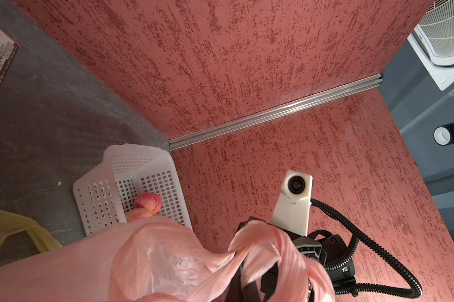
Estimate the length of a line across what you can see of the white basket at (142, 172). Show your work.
Actual size ≈ 24.5 cm
Edges: (73, 192), (180, 184)
Size in pixels = √((180 − 73)² + (192 − 184)²) = 107 px
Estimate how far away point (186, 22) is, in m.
0.447
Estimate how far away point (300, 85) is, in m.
0.773
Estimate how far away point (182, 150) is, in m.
0.915
